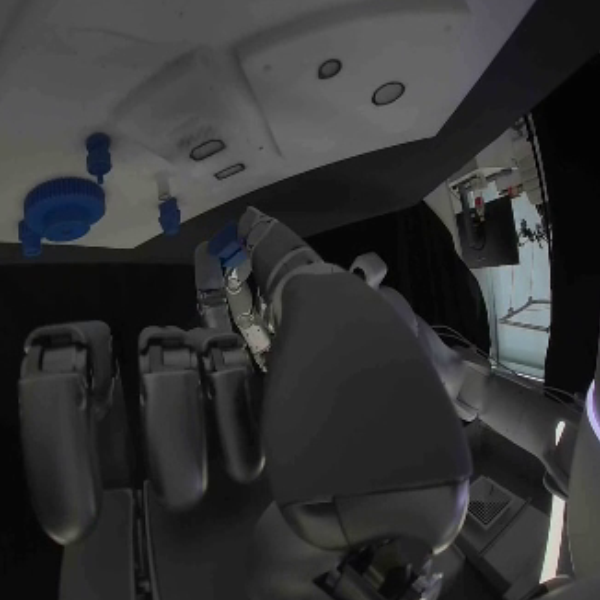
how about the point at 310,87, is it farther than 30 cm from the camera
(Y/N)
N
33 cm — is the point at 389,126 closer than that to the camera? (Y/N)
Y
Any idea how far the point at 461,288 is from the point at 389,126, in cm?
144.6 cm
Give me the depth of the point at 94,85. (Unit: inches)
2.6 in
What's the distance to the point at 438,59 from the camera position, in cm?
10.7 cm
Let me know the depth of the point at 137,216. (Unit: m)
0.206 m
